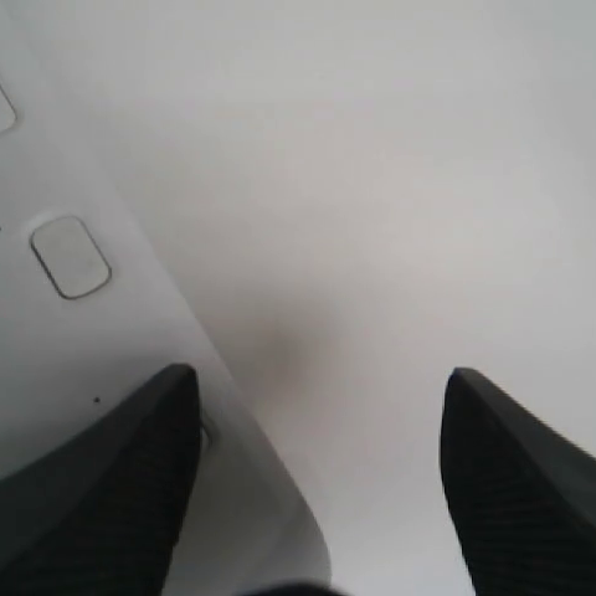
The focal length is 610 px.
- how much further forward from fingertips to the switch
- 0.6 in
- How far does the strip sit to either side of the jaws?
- 2.2 in to the left
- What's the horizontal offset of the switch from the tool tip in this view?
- 2.0 in to the left
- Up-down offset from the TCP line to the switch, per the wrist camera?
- 1.3 in up
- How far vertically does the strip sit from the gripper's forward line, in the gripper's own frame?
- 0.6 in up
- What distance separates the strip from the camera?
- 4.6 in
